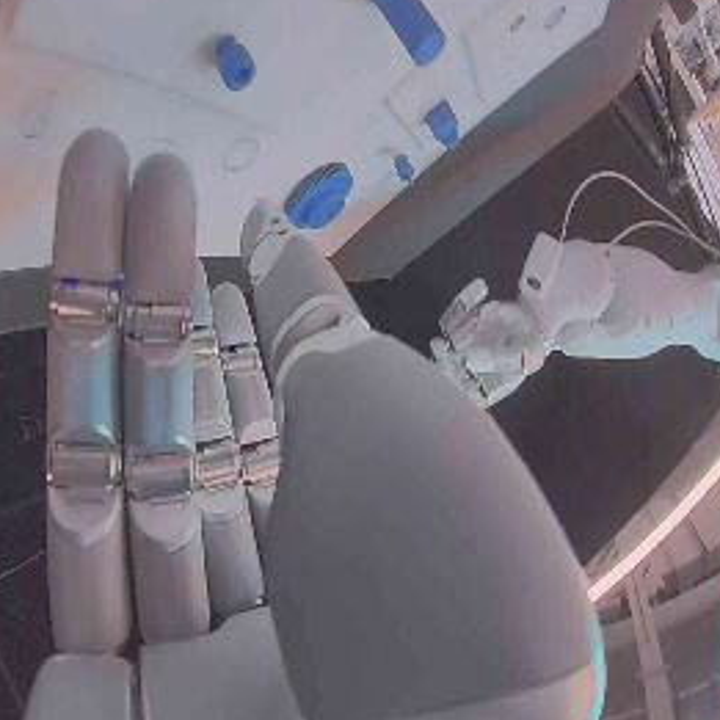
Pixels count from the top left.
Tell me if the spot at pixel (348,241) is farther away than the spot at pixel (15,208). Yes.
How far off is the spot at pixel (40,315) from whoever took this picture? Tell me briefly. Close to 19.5 cm.
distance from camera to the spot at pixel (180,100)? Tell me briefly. I'd say 14.4 cm.
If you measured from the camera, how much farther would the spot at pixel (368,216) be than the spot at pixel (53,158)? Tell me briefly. 30.4 cm more distance.
